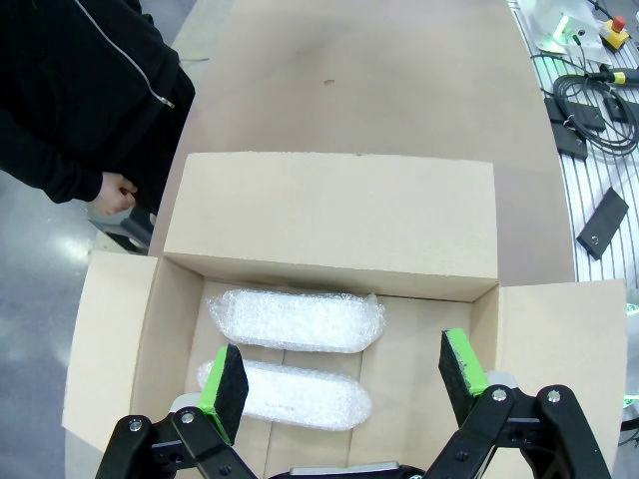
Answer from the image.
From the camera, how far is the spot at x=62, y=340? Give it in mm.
Roughly 1497 mm from the viewpoint.

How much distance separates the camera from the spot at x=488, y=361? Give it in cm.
The spot at x=488, y=361 sits about 30.5 cm away.

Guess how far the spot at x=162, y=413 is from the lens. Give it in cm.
That's 37.2 cm.

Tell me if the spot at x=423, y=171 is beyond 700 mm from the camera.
Nope

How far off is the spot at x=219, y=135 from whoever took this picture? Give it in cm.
It's roughly 54.5 cm from the lens.

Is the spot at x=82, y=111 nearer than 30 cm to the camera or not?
Nope

